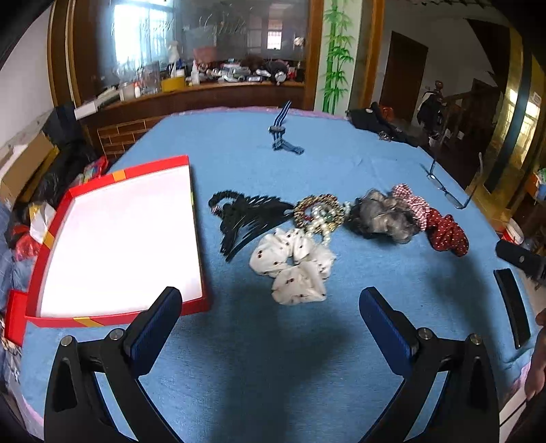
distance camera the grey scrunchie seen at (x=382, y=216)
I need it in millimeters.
211 millimeters

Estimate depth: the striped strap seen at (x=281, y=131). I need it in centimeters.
47.7 centimeters

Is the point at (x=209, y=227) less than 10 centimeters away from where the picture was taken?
nope

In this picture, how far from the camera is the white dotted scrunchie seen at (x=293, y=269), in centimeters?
18.5 centimeters

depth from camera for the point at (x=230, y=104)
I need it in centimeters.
72.3 centimeters

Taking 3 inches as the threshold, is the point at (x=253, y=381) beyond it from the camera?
yep

